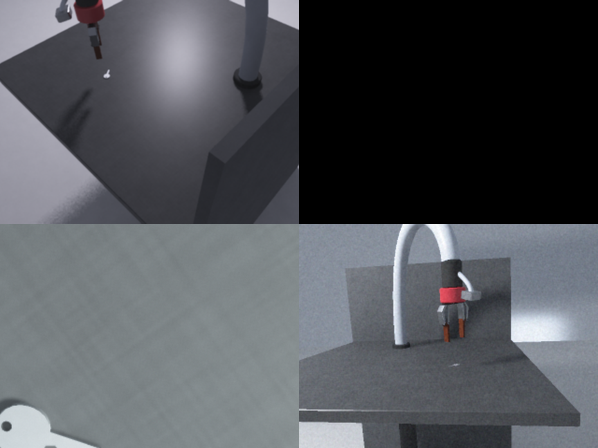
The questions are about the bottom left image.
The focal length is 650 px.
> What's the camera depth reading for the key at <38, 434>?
I'd estimate 230 mm.
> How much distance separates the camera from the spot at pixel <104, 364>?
That's 229 mm.
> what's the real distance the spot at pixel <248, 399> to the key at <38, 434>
Roughly 75 mm in a straight line.
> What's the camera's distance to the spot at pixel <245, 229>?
The spot at pixel <245, 229> sits about 222 mm away.
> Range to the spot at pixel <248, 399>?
Estimated at 236 mm.
